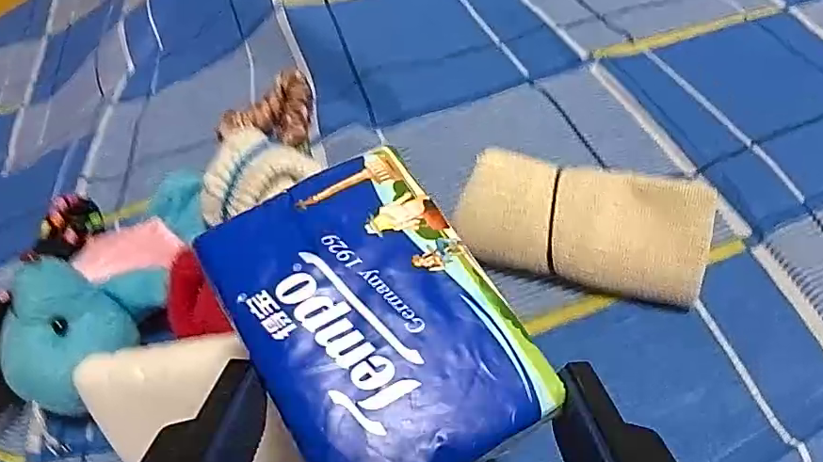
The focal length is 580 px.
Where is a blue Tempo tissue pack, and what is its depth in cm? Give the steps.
Pixel: (384, 332)
Edge pixels: (269, 392), (482, 273)
Size in pixels = sqrt((482 - 269)**2 + (392 - 273)**2) = 244 px
Actual size ~ 4.7 cm
Depth = focal length * actual size / size in pixels = 580 * 4.7 / 244 = 11.2 cm
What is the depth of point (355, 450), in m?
0.096
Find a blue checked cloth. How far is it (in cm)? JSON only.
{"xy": [601, 31], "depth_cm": 35.1}
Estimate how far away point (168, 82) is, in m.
0.450
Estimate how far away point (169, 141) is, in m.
0.377
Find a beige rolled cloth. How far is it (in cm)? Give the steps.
Pixel: (587, 229)
Edge pixels: (574, 284), (595, 167)
Size in pixels = sqrt((595 - 574)**2 + (284 - 167)**2) = 119 px
Actual size ~ 4.8 cm
Depth = focal length * actual size / size in pixels = 580 * 4.8 / 119 = 23.4 cm
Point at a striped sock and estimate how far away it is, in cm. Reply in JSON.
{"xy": [252, 172], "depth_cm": 25.7}
